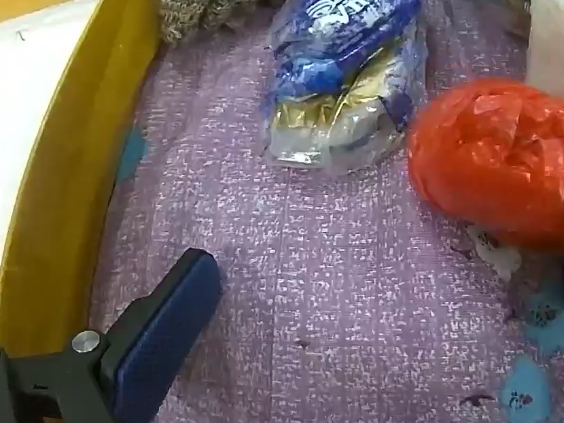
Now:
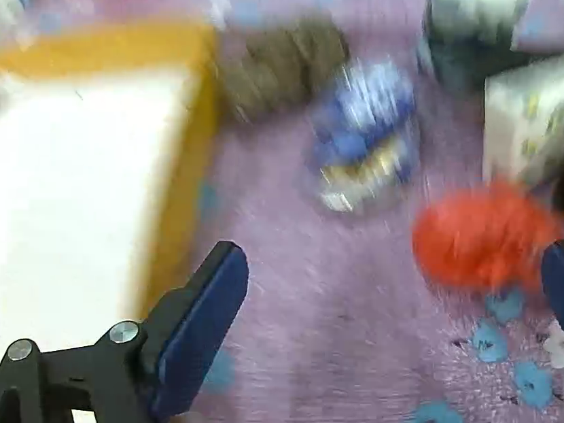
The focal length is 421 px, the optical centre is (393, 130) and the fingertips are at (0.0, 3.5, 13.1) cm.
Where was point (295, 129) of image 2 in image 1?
[252, 52]
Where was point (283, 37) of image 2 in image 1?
out of view
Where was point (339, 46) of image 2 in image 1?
out of view
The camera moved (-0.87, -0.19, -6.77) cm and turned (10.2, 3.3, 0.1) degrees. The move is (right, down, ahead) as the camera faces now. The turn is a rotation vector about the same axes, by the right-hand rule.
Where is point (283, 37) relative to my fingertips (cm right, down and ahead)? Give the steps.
In image 1: out of view, so can't triangulate
Depth by eye: about 20.8 cm
Right of the camera: about -5.7 cm
Down from the camera: about -4.8 cm
From the fingertips = (right, down, depth) - fingertips = (-5.7, -4.8, 20.8) - (0.0, 3.5, 13.1) = (-5.7, -8.3, 7.7) cm
If I closed now, would that point be between the fingertips? no
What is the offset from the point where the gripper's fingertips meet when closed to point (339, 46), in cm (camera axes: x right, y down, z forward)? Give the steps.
In image 1: out of view, so can't triangulate
Depth by eye: about 20.4 cm
Right of the camera = (x - centre x) * depth / focal length = (339 - 393) * 20.4 / 421 = -2.6 cm
Down from the camera = (y - centre y) * depth / focal length = (46 - 130) * 20.4 / 421 = -4.1 cm
From the fingertips = (right, down, depth) - fingertips = (-2.6, -4.1, 20.4) - (0.0, 3.5, 13.1) = (-2.6, -7.6, 7.3) cm
If I closed now, would that point be between the fingertips? no
